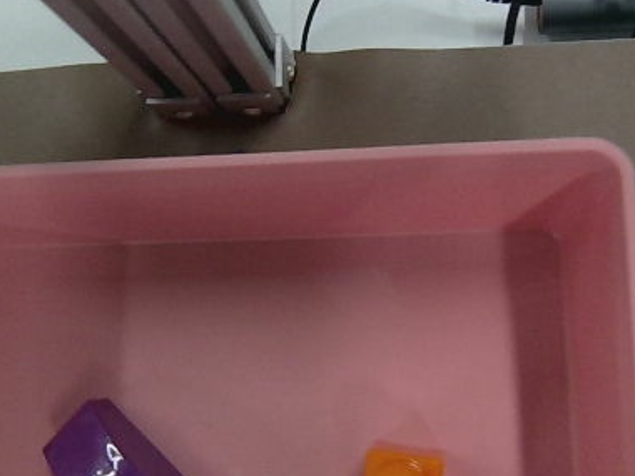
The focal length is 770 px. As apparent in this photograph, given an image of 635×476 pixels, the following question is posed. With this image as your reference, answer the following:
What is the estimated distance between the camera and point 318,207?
318 mm

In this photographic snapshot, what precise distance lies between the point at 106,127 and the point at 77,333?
103 mm

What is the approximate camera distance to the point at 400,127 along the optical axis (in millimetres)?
368

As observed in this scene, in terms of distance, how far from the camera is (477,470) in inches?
13.05

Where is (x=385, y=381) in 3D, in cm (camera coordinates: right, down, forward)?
(3.1, 6.5, 34.6)

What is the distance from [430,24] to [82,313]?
0.275 m

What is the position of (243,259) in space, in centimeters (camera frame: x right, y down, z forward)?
(-3.5, 1.0, 36.9)

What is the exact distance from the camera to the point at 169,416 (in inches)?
14.26

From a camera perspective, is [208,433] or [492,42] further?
[492,42]

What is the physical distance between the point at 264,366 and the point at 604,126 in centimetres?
19.2

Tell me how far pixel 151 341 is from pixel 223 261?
1.99 inches

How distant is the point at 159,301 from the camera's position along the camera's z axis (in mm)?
373

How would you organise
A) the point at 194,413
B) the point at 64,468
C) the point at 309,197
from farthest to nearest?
1. the point at 194,413
2. the point at 64,468
3. the point at 309,197

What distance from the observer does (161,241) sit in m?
0.377

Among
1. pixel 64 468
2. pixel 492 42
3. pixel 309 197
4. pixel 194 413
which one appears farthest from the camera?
pixel 492 42

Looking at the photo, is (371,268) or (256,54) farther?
(371,268)

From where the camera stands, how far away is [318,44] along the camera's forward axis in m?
0.500

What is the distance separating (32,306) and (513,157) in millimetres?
247

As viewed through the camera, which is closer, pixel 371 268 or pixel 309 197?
pixel 309 197

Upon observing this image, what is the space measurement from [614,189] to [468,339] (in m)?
0.113

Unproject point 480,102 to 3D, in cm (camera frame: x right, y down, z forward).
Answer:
(7.7, -6.4, 36.4)

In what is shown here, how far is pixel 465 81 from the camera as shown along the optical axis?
0.367 metres

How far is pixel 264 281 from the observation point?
1.199 ft
